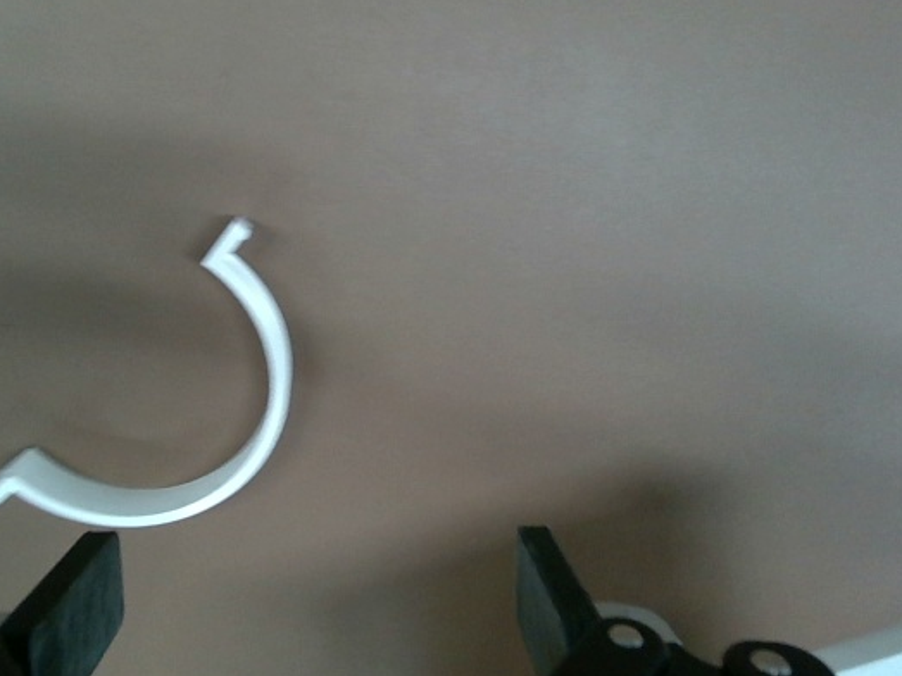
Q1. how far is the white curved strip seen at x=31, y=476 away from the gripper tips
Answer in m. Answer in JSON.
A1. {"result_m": 0.237}

